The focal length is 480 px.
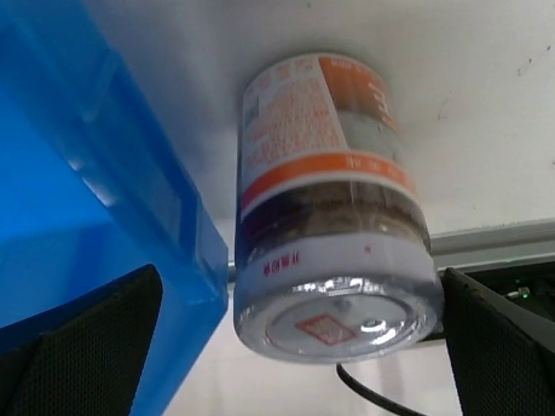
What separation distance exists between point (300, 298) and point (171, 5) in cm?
10.5

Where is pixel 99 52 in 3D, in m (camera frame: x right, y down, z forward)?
(-0.049, -0.043, 0.138)

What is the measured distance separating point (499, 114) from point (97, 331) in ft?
0.579

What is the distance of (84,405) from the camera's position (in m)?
0.104

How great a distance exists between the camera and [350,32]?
16.7 centimetres

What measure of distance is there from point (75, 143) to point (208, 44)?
0.064 meters

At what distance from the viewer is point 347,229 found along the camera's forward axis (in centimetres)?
11.8

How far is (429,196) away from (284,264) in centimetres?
14.6

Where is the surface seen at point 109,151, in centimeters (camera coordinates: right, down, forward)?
(-4.7, -1.6, 13.7)

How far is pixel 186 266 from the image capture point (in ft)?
0.596

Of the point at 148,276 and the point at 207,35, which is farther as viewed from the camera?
the point at 207,35

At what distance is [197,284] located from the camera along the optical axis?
0.628 feet

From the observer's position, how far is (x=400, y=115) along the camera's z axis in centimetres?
19.7

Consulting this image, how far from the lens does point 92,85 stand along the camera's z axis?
5.15 inches

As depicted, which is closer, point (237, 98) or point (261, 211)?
point (261, 211)

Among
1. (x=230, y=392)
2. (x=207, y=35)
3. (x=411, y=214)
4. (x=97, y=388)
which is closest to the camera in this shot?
(x=97, y=388)

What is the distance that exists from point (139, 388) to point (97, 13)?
13.5 centimetres

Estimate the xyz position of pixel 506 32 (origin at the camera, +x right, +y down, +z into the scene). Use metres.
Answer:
(0.084, -0.064, 0.168)

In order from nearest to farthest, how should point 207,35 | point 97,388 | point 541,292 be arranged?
point 97,388 → point 207,35 → point 541,292

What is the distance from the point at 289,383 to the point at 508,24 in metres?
0.373

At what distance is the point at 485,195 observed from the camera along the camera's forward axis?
0.789 ft

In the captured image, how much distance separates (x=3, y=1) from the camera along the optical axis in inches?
4.01

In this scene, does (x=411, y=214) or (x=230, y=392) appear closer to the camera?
(x=411, y=214)
